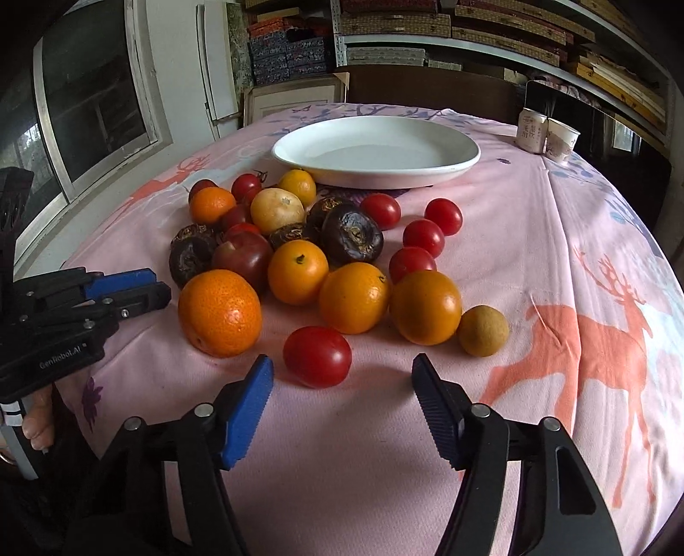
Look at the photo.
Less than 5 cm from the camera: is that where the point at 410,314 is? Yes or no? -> No
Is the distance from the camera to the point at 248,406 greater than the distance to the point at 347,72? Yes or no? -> No
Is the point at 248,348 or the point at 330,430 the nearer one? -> The point at 330,430
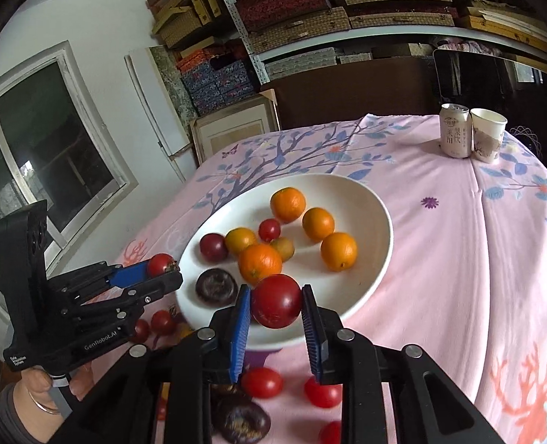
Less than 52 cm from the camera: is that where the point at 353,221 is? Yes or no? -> Yes
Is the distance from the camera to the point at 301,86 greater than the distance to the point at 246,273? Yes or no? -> Yes
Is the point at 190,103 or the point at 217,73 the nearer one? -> The point at 217,73
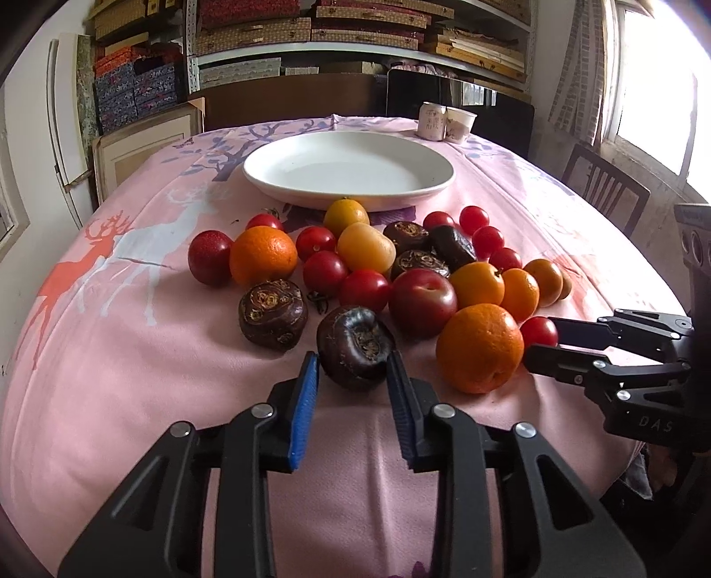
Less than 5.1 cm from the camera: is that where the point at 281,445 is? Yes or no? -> No
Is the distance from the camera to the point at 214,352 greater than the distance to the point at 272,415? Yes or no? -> Yes
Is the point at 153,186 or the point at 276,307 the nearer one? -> The point at 276,307
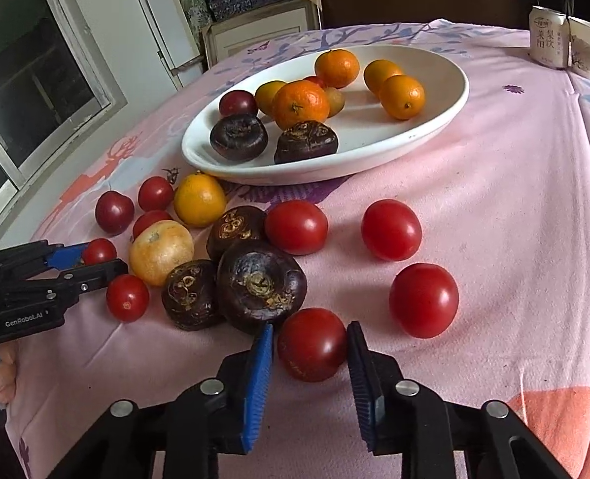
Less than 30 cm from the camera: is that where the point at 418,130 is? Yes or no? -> Yes
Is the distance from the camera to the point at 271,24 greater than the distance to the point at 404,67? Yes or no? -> Yes
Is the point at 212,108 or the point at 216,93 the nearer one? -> The point at 212,108
